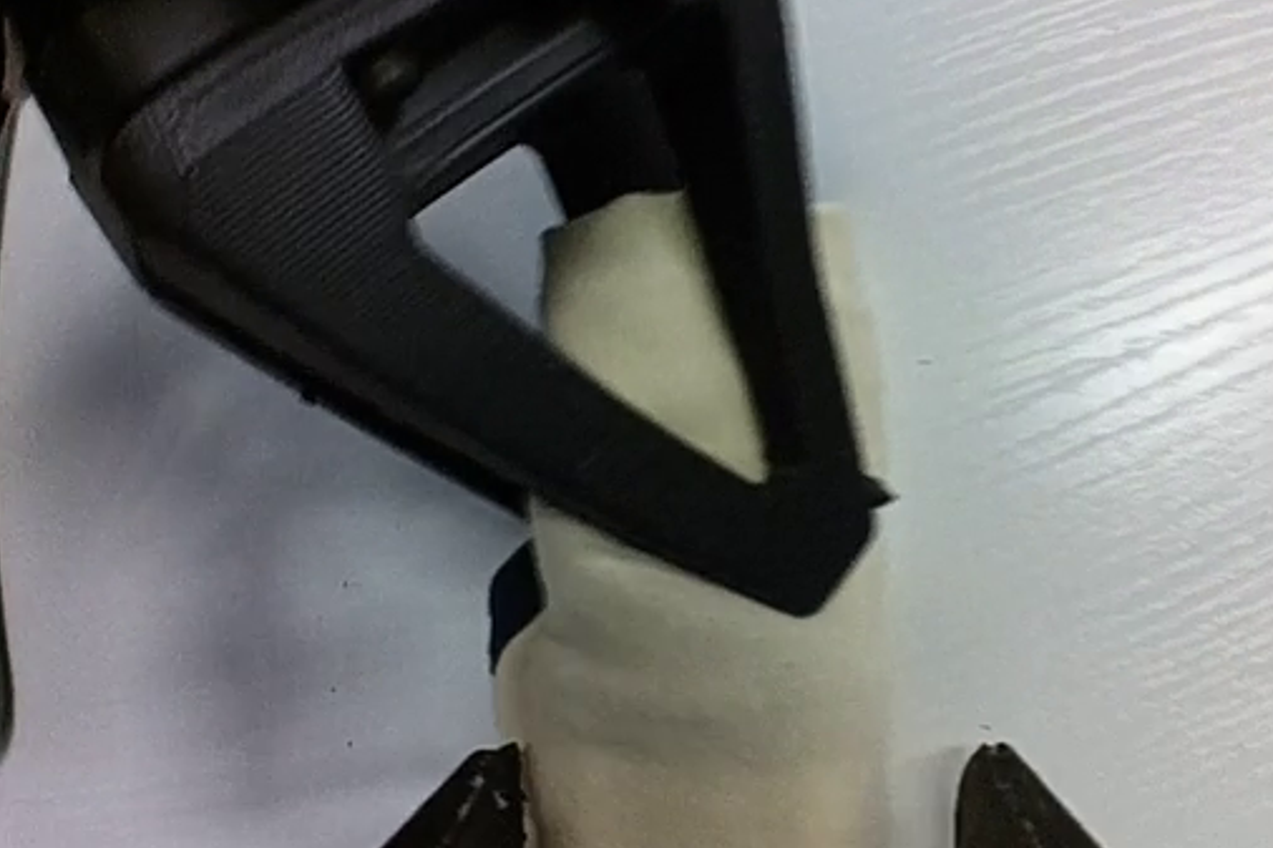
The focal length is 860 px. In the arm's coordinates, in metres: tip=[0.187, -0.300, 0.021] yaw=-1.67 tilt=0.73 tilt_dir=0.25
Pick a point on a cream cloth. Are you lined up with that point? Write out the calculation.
Cream cloth: pixel (700, 728)
Where the gripper would land if lowered straight down: (738, 797)
Offset right in the picture: about 0.000 m
Offset up in the picture: about 0.011 m
Picture right, in the arm's axes = (cos(yaw), sin(yaw)) = (cos(-1.67), sin(-1.67)) = (-0.099, -0.995)
Picture up, in the arm's axes = (-sin(yaw), cos(yaw)) = (0.995, -0.099)
Move = offset right * picture right + offset up * picture up = 0.000 * (-0.099, -0.995) + 0.011 * (0.995, -0.099) = (0.011, -0.001) m
Target = tip + move = (0.187, -0.300) + (0.011, -0.001) = (0.198, -0.301) m
Length of the move = sqrt(0.011^2 + (-0.001)^2) = 0.011 m
Lined up (within 0.02 m)? 0.011 < 0.02, so yes
